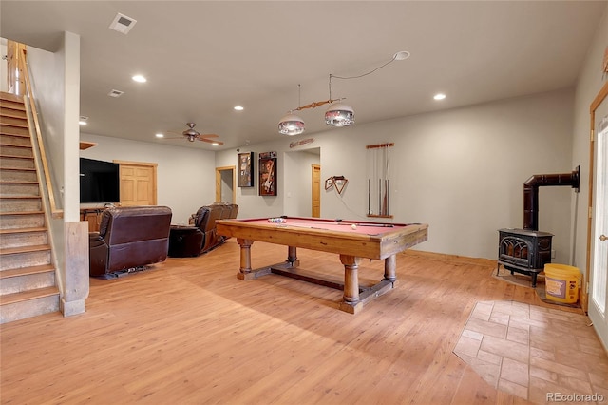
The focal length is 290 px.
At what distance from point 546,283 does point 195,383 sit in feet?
12.4

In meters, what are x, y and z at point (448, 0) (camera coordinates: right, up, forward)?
(1.15, 1.61, 2.29)

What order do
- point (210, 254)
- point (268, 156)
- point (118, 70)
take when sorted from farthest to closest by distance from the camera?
point (268, 156), point (210, 254), point (118, 70)

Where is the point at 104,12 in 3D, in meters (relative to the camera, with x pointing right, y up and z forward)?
(-1.71, 1.63, 2.47)

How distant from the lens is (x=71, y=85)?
282cm

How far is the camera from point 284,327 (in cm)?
256

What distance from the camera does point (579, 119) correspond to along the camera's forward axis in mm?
3670

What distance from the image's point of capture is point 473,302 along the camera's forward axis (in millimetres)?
3156

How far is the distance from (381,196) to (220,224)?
3410 mm

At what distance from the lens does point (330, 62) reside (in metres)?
3.34

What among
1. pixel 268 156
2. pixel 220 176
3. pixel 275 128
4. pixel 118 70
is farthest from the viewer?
pixel 220 176

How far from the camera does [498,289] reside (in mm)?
3609

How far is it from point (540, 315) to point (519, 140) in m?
2.88

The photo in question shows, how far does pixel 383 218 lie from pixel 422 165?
4.20 ft

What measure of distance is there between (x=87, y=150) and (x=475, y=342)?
8854mm

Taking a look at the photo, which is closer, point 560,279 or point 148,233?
point 560,279

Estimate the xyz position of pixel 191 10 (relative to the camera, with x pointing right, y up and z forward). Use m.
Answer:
(-0.95, 1.62, 2.43)

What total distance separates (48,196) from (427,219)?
18.6 ft

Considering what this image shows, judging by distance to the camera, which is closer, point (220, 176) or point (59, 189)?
point (59, 189)

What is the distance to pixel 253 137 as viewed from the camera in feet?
25.3

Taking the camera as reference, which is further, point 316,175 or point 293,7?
point 316,175

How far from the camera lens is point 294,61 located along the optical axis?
3324 millimetres

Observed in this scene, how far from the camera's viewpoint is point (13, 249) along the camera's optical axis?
309 cm
